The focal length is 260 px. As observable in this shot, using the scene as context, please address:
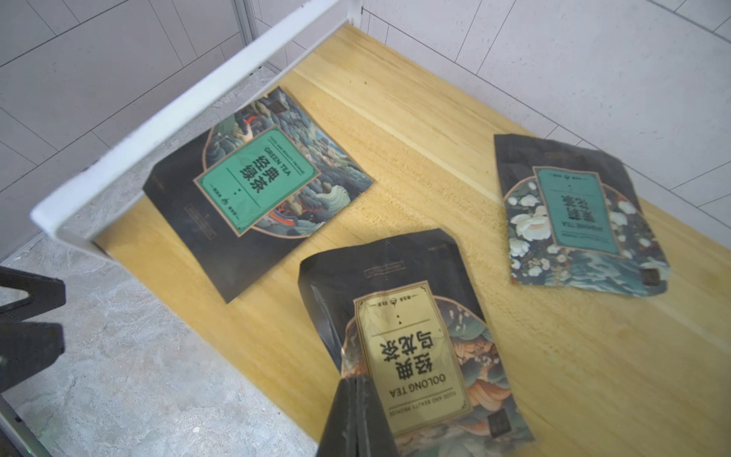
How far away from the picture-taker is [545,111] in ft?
1.190

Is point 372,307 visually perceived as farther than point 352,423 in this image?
Yes

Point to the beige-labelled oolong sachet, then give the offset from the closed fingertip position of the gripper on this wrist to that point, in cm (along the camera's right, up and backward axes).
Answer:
(411,349), offset (2.4, 0.7, -1.7)

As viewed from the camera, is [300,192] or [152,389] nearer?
[300,192]

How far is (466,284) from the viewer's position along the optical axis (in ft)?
0.410

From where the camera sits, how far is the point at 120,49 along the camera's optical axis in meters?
0.444

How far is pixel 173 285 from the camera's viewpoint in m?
0.114

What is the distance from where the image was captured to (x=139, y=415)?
37.1 centimetres

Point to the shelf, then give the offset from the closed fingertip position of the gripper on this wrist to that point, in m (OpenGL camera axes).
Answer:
(395, 139), offset (0.023, 0.107, -0.055)

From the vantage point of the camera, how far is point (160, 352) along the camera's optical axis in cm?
40.2

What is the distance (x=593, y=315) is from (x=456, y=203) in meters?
0.081

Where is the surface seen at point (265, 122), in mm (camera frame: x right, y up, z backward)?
(-49, 61, -140)

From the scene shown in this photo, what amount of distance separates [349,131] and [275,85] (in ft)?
0.178

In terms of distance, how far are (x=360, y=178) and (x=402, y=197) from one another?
0.080ft

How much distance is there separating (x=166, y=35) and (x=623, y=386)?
734 mm

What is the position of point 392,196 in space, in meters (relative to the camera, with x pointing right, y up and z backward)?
(0.020, 0.023, -0.137)

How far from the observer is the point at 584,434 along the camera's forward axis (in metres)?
0.105

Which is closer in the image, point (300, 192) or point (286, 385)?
point (286, 385)

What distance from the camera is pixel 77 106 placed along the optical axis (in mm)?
443
